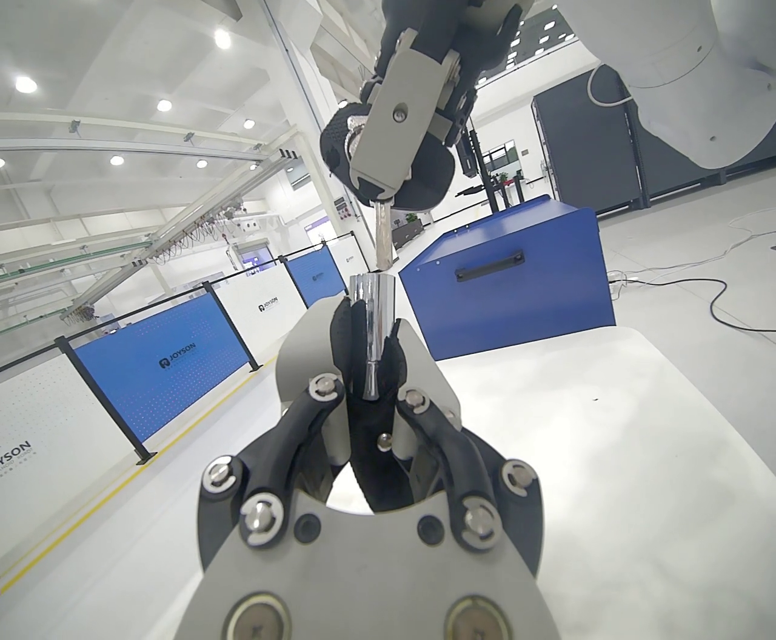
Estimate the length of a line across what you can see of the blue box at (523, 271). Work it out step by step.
Physical size: about 40.4 cm
Endpoints: (407, 295), (602, 255)
Size in pixels = sqrt((602 - 407)^2 + (295 - 255)^2) = 199 px
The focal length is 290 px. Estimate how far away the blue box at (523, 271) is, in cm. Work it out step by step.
Distance = focal length * physical size / size in pixels = 290 * 40.4 / 199 = 58.9 cm
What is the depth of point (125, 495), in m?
2.024
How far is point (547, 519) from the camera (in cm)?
27.7
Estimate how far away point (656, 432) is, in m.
0.306
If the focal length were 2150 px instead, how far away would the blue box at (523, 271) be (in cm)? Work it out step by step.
Distance = focal length * physical size / size in pixels = 2150 * 40.4 / 199 = 436.5 cm
